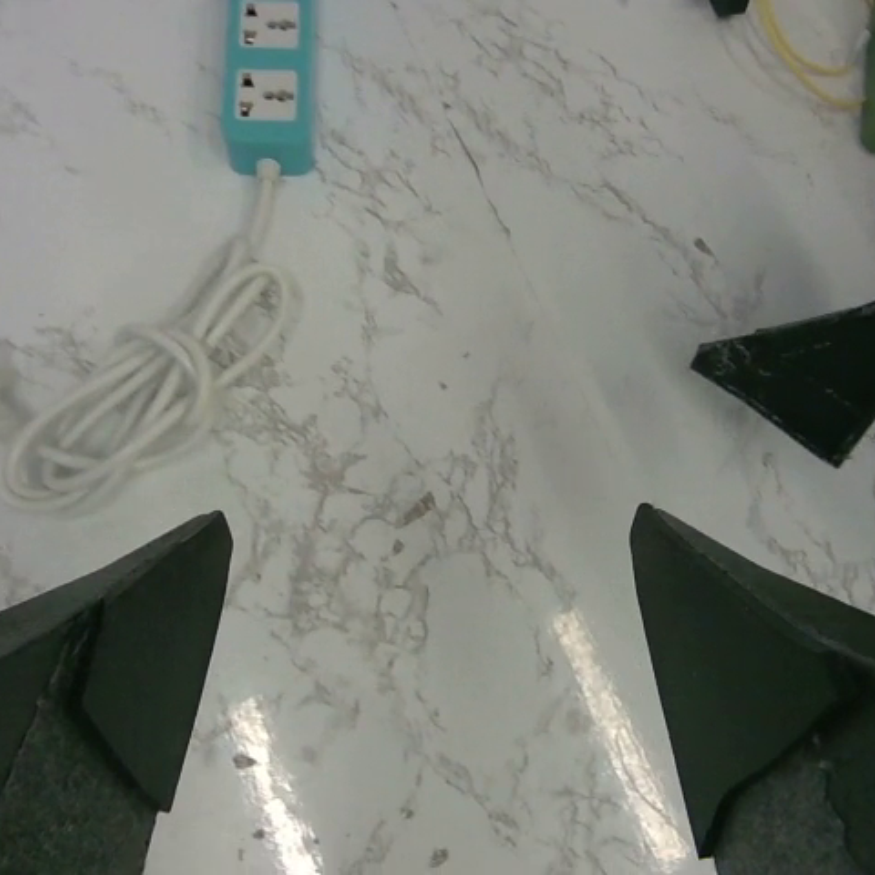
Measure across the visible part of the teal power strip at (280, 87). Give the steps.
True size ≈ 5.1 cm
Edge pixels: (225, 87), (316, 87)
Size in the image = 316 − 225 = 91 px
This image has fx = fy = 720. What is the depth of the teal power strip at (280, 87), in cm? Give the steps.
Depth = focal length × true size ÷ size in the image = 720 × 5.1 ÷ 91 = 40.4 cm
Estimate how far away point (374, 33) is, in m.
0.455
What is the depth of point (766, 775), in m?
0.089
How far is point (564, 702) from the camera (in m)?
0.362
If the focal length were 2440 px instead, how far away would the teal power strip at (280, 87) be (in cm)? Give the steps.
Depth = focal length × true size ÷ size in the image = 2440 × 5.1 ÷ 91 = 136.7 cm
